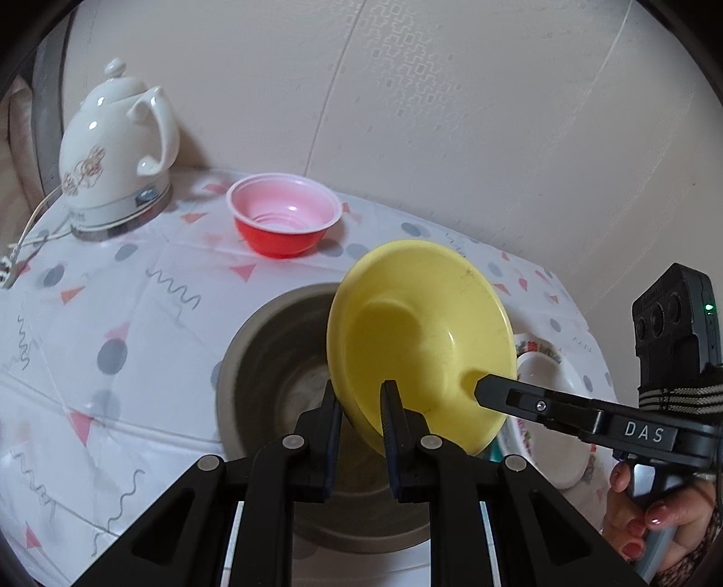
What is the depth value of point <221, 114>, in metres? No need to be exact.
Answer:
Around 0.27 metres
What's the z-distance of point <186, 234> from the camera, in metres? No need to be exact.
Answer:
Around 0.24 metres
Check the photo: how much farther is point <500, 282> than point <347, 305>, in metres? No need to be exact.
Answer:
Around 0.27 metres
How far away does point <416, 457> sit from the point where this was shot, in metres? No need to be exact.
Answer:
Around 0.07 metres
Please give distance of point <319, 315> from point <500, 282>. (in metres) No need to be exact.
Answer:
Around 0.32 metres
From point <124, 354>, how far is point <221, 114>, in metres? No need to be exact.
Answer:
Around 0.32 metres
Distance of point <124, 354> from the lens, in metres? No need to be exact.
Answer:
Around 0.15 metres
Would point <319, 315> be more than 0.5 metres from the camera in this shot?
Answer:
No
